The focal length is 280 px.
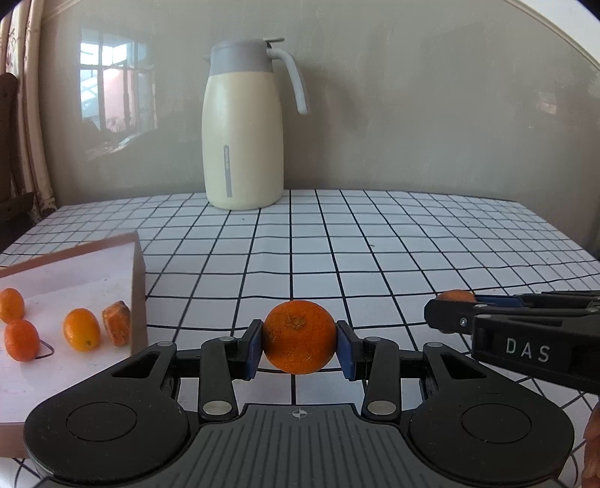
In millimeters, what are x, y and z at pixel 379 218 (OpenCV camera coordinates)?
(121, -63, 411)

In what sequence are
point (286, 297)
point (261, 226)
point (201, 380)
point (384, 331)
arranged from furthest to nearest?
point (261, 226) > point (286, 297) > point (384, 331) > point (201, 380)

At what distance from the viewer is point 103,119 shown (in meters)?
0.447

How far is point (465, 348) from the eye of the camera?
0.191m

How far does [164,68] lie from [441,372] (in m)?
0.619

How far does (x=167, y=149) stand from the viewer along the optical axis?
1.628 ft

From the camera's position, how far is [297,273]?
0.284m

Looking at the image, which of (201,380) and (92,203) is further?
(92,203)

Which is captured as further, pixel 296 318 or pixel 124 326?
pixel 124 326

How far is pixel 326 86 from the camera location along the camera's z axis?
450 millimetres

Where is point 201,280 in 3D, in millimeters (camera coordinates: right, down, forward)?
(-99, 21, 270)

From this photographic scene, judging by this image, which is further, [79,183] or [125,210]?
[79,183]

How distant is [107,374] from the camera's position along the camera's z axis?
0.211 ft

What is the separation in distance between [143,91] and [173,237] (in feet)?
1.171

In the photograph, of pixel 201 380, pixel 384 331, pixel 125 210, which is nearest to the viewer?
pixel 201 380

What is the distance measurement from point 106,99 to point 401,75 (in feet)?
2.032

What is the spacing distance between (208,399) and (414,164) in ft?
1.909

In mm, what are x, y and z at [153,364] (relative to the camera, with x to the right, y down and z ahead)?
(-50, 36, 82)

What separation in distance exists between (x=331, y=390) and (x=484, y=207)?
0.511 m

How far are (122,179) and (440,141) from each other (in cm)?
69.9

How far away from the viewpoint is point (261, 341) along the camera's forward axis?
0.423 ft

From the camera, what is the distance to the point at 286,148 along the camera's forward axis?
506 millimetres

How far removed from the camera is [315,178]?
53.9 centimetres
